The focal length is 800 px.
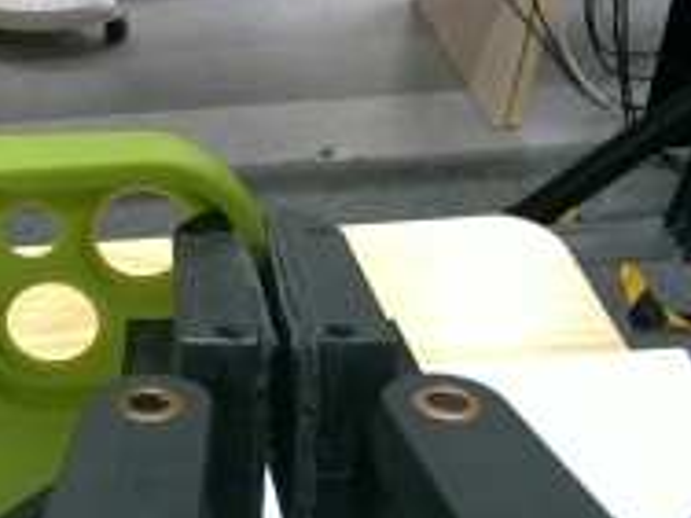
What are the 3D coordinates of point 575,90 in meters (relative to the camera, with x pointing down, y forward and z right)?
(-0.329, 1.652, 0.432)

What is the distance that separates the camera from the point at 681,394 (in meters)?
0.28

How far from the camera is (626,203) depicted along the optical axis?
54.62 inches

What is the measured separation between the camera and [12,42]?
1.74 meters

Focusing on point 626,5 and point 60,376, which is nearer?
point 60,376

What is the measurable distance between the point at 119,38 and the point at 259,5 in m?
0.36

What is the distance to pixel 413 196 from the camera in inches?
54.98

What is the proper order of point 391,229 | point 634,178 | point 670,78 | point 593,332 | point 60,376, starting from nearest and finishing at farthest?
point 60,376
point 593,332
point 391,229
point 670,78
point 634,178

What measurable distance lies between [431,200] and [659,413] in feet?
3.70

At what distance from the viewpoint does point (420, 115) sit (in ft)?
5.18

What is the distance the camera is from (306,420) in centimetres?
7.6

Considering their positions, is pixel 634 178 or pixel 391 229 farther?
pixel 634 178

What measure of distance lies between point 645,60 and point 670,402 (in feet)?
4.69

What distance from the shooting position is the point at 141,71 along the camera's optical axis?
1.67 m

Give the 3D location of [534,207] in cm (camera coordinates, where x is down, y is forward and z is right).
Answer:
(-7.6, 123.1, 26.4)

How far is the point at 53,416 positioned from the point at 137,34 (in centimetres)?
180.3

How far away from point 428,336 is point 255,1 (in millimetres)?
1754

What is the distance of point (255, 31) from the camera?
1810mm

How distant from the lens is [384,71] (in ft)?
5.58

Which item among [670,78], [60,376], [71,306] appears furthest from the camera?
[670,78]

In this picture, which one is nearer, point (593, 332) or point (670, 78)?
point (593, 332)

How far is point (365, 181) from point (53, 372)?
1.31 meters

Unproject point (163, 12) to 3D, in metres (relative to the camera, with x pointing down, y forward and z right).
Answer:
(-0.596, 1.868, -0.438)
